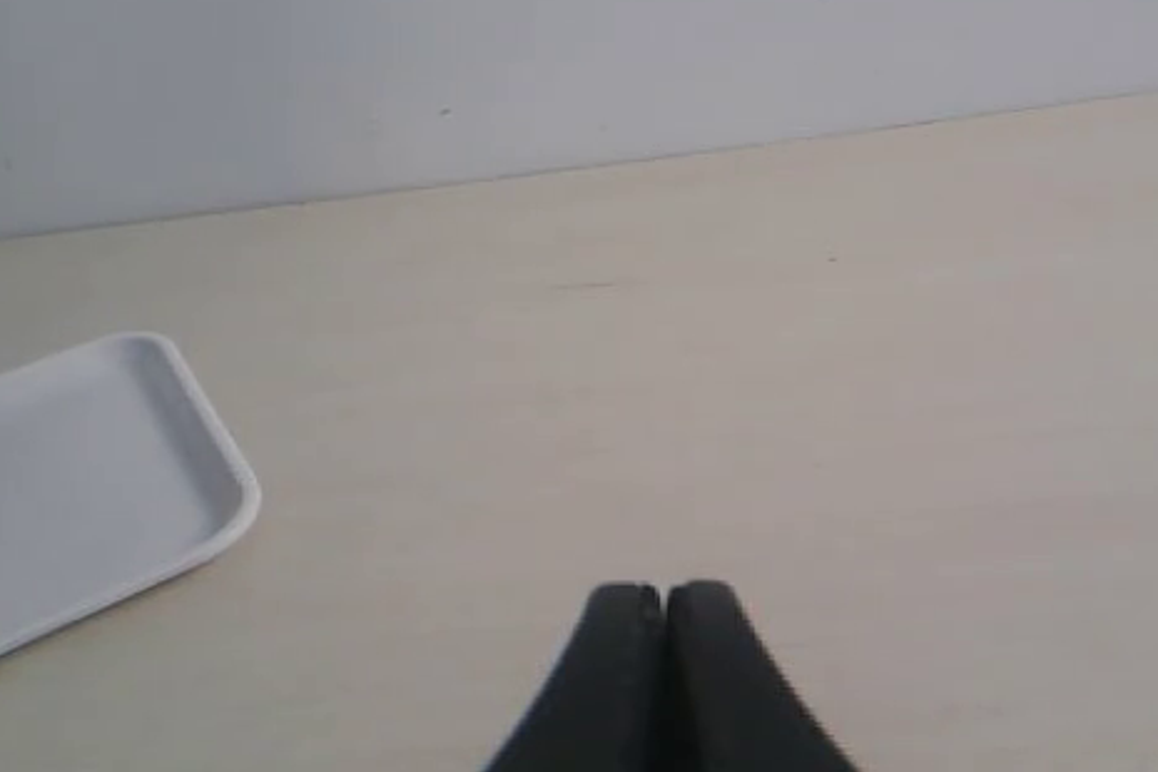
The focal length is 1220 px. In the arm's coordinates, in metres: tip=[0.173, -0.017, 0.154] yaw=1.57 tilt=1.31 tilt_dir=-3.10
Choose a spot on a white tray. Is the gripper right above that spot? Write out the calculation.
White tray: at (48, 491)
Where the gripper would land: below the image
Error right in the image ~ -0.262 m
Error up in the image ~ 0.278 m
Image right, in the arm's axes = (cos(yaw), sin(yaw)) = (cos(1.57), sin(1.57)) = (0.001, 1.000)
Image up, in the arm's axes = (-sin(yaw), cos(yaw)) = (-1.000, 0.001)
Move = error right * image right + error up * image up = -0.262 * (0.001, 1.000) + 0.278 * (-1.000, 0.001) = (-0.278, -0.262) m
New position = tip + move = (0.173, -0.017) + (-0.278, -0.262) = (-0.105, -0.279) m
Distance to move = sqrt((-0.278)**2 + (-0.262)**2) = 0.382 m
Lined up (within 0.02 m)? 0.382 >= 0.02, so no
